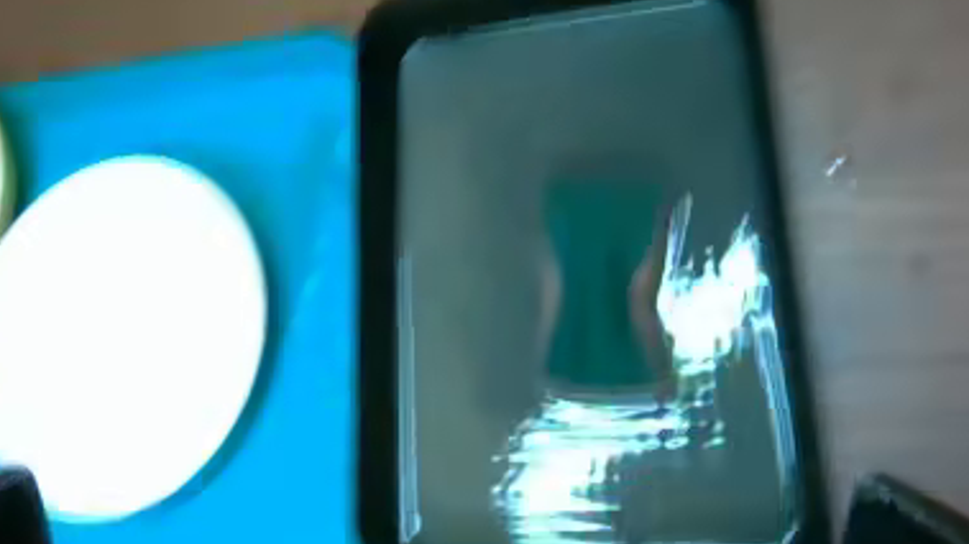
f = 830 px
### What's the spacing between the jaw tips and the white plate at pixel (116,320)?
~39.9 cm

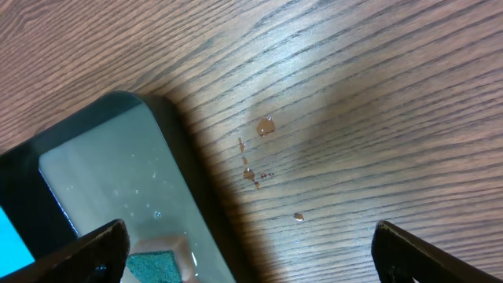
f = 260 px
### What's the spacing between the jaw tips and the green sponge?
~16.7 cm

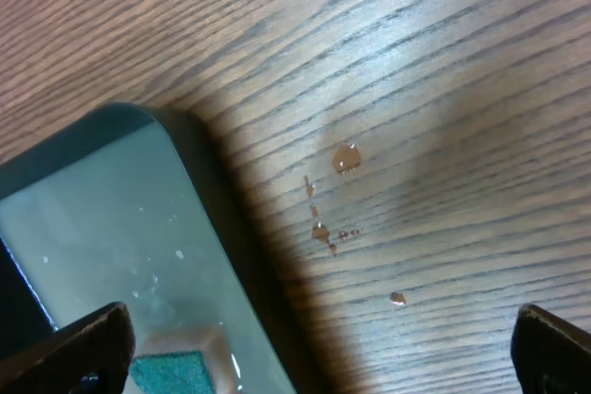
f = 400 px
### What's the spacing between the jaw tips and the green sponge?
~16.7 cm

